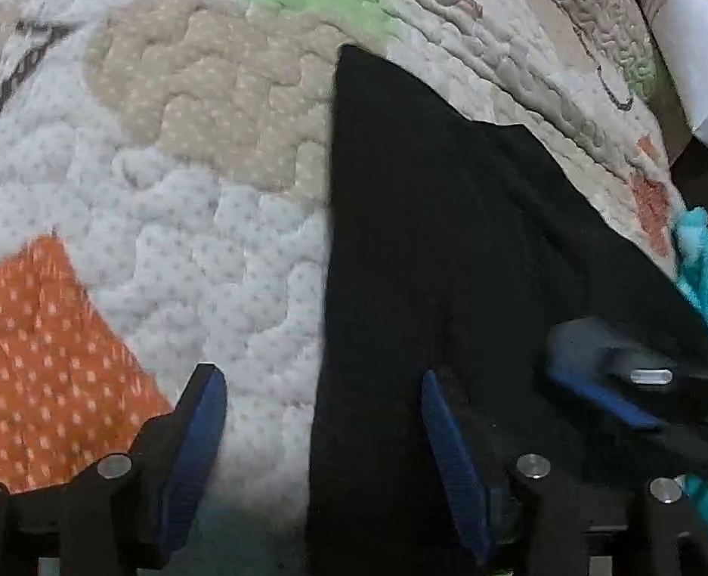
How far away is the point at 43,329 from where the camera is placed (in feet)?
0.332

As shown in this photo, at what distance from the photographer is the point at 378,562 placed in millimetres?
125

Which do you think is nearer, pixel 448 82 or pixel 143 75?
pixel 143 75

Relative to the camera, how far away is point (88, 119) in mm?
118

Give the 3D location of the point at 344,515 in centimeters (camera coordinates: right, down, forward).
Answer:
(-0.2, 6.8, 12.8)

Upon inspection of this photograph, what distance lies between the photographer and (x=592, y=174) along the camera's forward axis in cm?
33.1

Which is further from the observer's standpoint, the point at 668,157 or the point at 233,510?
the point at 668,157

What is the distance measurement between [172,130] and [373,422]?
0.357 ft

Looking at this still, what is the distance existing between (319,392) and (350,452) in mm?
21

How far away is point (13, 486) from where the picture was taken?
0.280ft

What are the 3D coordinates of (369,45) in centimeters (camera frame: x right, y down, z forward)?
(0.9, -11.3, 19.7)

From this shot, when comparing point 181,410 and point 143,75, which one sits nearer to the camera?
point 181,410

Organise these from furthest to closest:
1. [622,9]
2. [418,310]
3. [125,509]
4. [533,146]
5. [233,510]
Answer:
1. [622,9]
2. [533,146]
3. [418,310]
4. [233,510]
5. [125,509]

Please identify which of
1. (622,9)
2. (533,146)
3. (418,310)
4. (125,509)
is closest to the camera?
(125,509)

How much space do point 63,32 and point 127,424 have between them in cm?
13.0

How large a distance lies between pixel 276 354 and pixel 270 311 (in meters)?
0.013

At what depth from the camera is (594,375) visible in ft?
0.463

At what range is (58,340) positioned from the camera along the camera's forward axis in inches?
4.03

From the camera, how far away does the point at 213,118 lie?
0.140 m

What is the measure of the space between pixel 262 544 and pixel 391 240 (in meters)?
0.103

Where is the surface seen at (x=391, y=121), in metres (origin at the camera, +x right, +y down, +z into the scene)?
(0.015, -0.063, 0.168)

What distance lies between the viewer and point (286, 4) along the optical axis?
0.172 metres

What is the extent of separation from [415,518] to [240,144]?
0.132 meters
